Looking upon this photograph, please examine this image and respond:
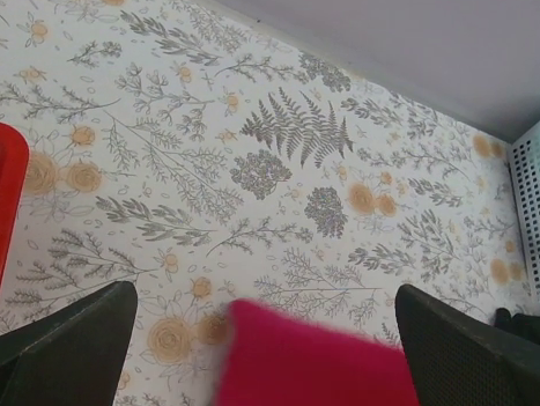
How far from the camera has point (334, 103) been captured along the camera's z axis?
0.586m

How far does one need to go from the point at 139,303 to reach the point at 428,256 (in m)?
0.377

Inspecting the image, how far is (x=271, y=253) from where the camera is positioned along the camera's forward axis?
1.533 feet

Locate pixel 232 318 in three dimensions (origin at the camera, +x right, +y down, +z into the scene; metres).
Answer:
(-0.035, 0.110, 0.423)

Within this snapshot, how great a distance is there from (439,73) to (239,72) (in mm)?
318

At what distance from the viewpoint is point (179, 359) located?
1.266 feet

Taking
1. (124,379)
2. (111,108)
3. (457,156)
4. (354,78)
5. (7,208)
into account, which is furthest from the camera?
(457,156)

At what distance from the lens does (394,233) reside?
0.568 m

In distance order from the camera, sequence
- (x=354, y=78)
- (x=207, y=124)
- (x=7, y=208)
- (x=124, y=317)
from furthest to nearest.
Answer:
(x=354, y=78), (x=207, y=124), (x=7, y=208), (x=124, y=317)

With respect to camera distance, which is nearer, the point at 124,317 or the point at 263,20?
the point at 124,317

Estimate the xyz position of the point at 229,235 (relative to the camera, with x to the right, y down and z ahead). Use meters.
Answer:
(-0.040, 0.033, 0.450)

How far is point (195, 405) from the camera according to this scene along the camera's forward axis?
380 mm

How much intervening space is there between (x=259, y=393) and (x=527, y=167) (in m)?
0.563

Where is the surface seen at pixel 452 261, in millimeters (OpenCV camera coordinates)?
(246, 80, 607)

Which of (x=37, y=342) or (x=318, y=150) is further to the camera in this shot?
(x=318, y=150)

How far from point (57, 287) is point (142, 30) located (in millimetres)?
274

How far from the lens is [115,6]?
0.468m

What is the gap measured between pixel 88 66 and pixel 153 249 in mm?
183

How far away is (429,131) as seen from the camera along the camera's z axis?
0.669 metres

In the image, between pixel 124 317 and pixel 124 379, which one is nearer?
pixel 124 317

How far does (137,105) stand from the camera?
0.444 meters

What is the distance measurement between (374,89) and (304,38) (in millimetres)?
118

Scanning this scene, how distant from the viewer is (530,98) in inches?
28.07
